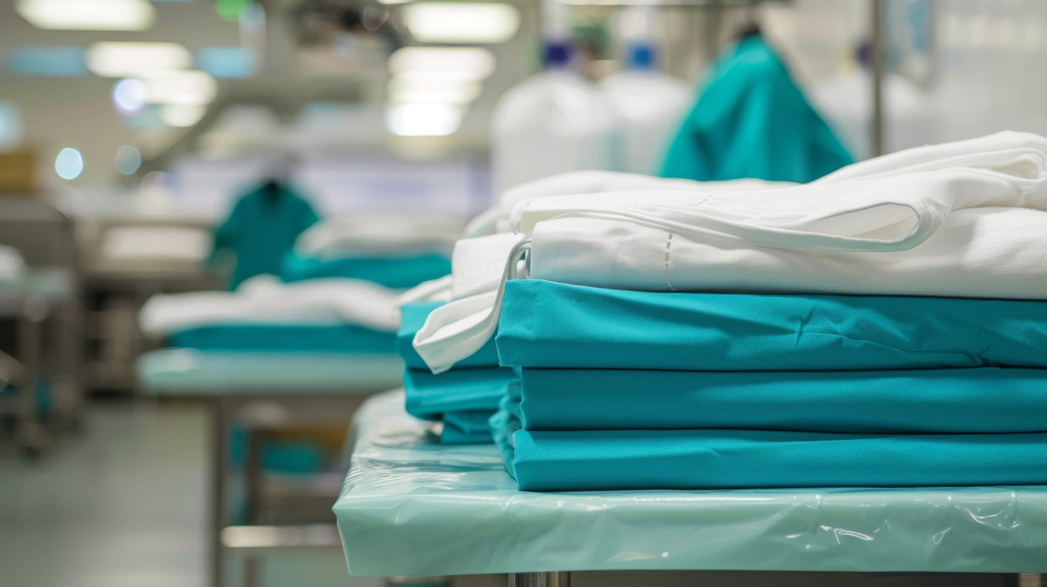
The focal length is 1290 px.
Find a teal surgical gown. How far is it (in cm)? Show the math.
Pixel: (753, 124)
Edge pixels: (686, 118), (834, 135)
Size in pixels = √((834 - 686)² + (135 - 118)²) = 149 px
Real size ≈ 32.0 cm
Depth = focal length · real size / size in pixels = 1290 · 32.0 / 149 = 277.0 cm
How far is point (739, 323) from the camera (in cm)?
179.2
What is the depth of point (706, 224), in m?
1.803
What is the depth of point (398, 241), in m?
3.422
